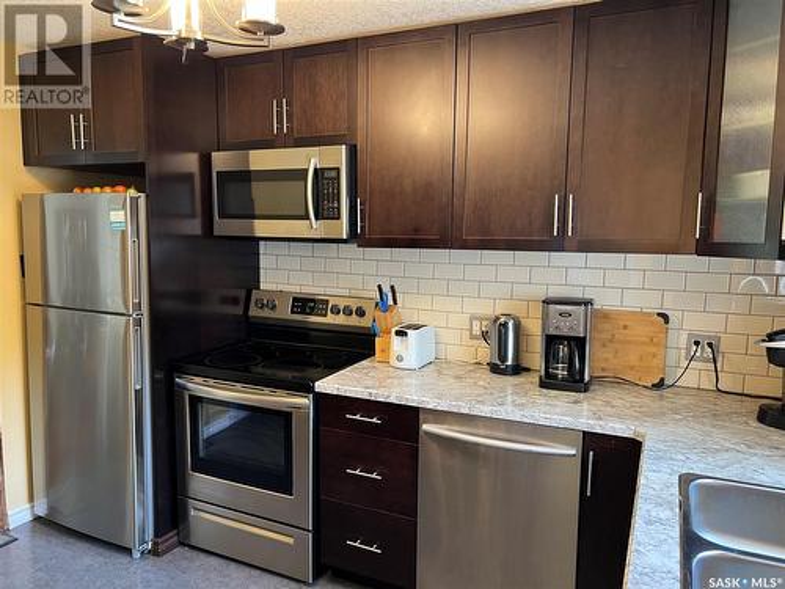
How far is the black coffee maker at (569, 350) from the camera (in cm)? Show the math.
Edges: (567, 297), (564, 390)
Physical span ≈ 35.1 cm
Span in pixels = √((567 − 564)² + (390 − 297)²) = 93 px
Focal length ≈ 570 px
Depth = focal length × physical span ÷ span in pixels = 570 × 35.1 ÷ 93 = 215.1 cm
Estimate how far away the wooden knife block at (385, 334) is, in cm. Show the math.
Edges: (388, 310), (388, 362)
Physical span ≈ 24.0 cm
Span in pixels = 362 − 310 = 52 px
Depth = focal length × physical span ÷ span in pixels = 570 × 24.0 ÷ 52 = 263.1 cm
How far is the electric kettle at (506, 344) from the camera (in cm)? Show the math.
Edges: (503, 313), (505, 375)
Physical span ≈ 25.5 cm
Span in pixels = √((505 − 503)² + (375 − 313)²) = 62 px
Depth = focal length × physical span ÷ span in pixels = 570 × 25.5 ÷ 62 = 234.4 cm
